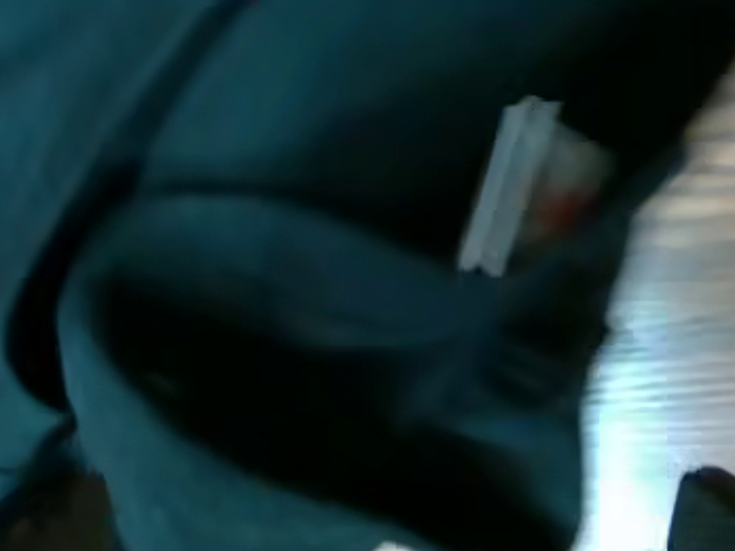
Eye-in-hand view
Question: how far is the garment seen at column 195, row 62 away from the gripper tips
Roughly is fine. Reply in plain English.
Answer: Something like 13 cm.

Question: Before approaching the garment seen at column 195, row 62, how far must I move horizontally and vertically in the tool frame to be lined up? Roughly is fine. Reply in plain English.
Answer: You'd move 5 cm left and 4 cm up.

